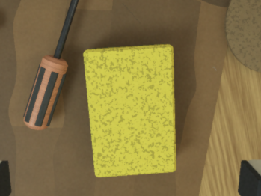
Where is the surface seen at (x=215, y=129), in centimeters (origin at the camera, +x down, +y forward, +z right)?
(3.0, 28.3, 8.1)

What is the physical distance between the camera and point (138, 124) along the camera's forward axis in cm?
24.7

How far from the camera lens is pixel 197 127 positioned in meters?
0.280

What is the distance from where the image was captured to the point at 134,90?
241mm

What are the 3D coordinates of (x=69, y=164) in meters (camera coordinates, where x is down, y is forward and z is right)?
(0.063, 0.282, -0.058)

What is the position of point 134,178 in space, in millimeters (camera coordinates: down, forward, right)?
(78, 288, 4)

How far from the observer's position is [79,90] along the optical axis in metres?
0.268

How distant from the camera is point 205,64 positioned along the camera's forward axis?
0.268 metres

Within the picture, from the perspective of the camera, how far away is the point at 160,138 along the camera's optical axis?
251mm

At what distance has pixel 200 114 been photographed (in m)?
0.277

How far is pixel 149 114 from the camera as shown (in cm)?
24.6

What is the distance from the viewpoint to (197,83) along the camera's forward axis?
272 millimetres

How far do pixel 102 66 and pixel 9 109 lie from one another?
10.0 centimetres
